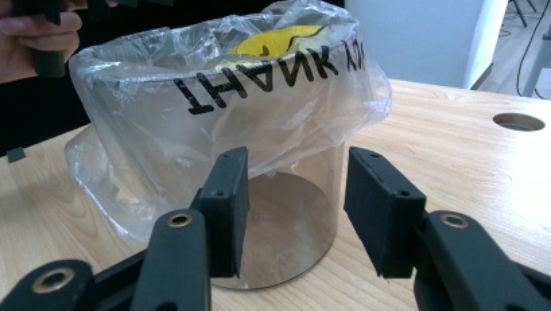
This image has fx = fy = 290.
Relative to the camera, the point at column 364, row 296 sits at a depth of 19.4 centimeters.
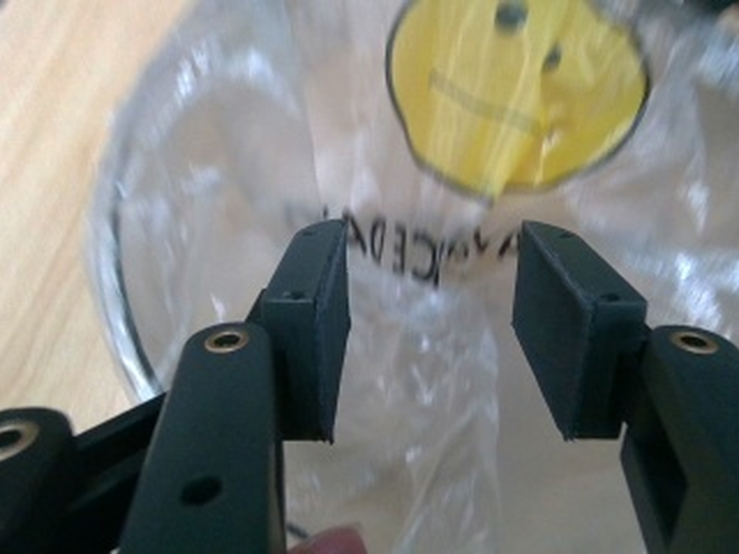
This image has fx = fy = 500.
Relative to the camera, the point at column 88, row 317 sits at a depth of 25.5 centimeters.
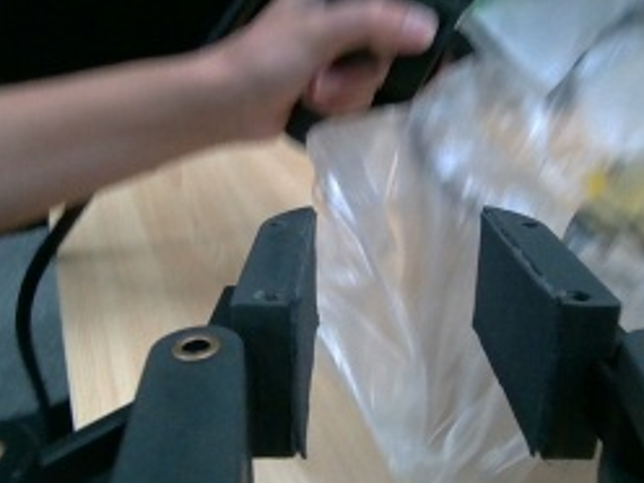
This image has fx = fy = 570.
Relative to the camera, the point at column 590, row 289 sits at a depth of 7.4 centimeters.
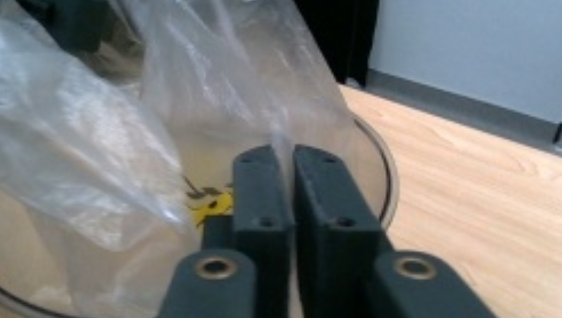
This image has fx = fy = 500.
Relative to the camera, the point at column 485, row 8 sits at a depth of 169.7 centimeters.
